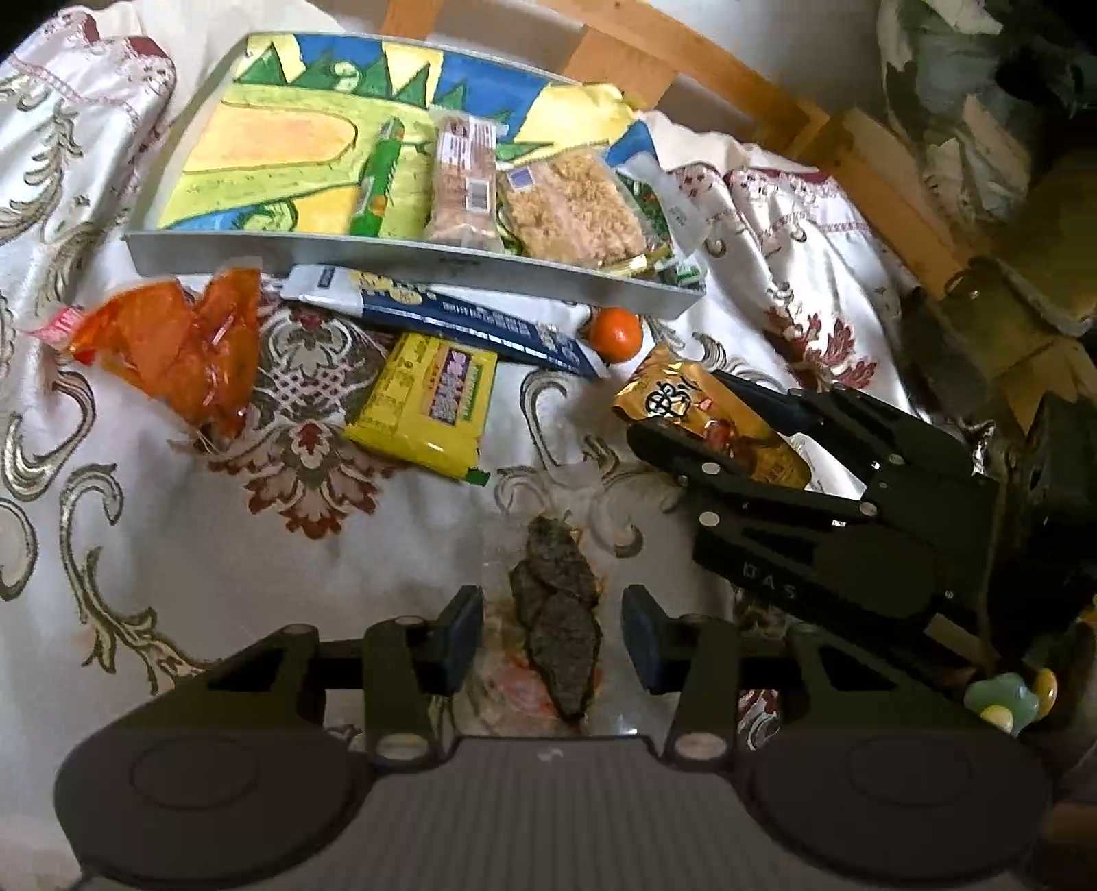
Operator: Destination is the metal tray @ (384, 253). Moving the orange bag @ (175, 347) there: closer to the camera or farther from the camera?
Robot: farther
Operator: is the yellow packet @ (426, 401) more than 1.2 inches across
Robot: yes
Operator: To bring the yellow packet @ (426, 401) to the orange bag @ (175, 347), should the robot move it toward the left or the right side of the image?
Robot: left
